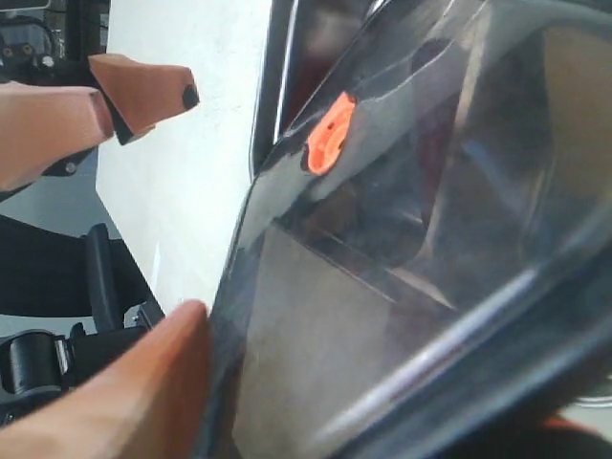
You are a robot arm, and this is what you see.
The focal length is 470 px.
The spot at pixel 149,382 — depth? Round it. about 0.08m
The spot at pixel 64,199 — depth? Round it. about 1.51m
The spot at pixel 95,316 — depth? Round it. about 0.87m
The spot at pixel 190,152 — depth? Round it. about 0.53m
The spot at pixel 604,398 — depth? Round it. about 0.18m
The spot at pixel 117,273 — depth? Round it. about 0.87m
